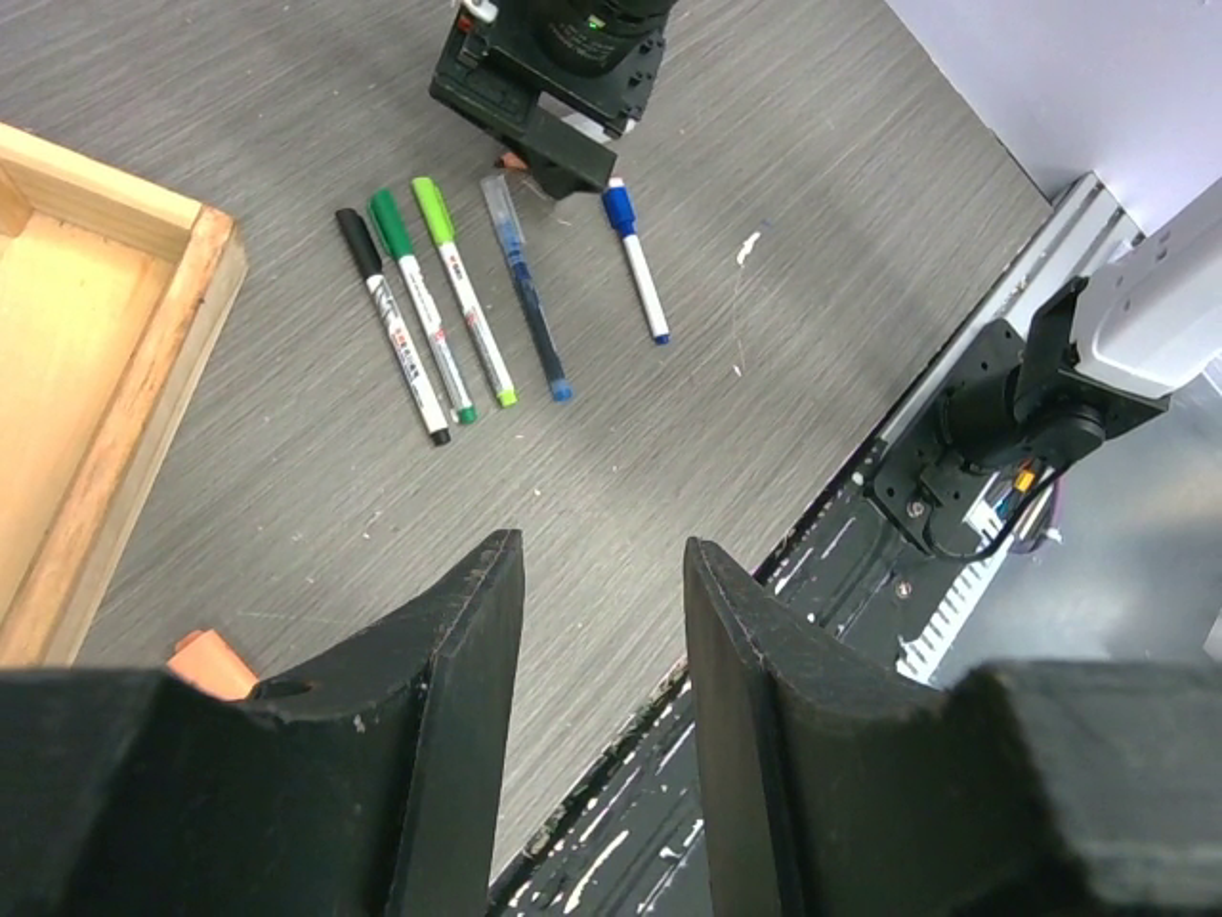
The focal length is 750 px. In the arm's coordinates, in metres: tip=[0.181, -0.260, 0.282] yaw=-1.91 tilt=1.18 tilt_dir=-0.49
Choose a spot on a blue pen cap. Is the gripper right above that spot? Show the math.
Blue pen cap: at (617, 205)
Where the gripper would land: (429, 622)
Gap right in the image ≈ 0.095 m
Gap up in the image ≈ 0.259 m
Image right, in the arm's axes = (cos(yaw), sin(yaw)) = (cos(-1.91), sin(-1.91)) = (-0.333, -0.943)
Image up, in the arm's axes = (-sin(yaw), cos(yaw)) = (0.943, -0.333)
Move = gap right · image right + gap up · image up = 0.095 · (-0.333, -0.943) + 0.259 · (0.943, -0.333) = (0.213, -0.176) m
Goal = tip + move = (0.181, -0.260) + (0.213, -0.176) = (0.394, -0.436) m
Distance to move = √(0.213² + (-0.176)²) = 0.276 m
Lined up (within 0.02 m)? 0.276 ≥ 0.02, so no
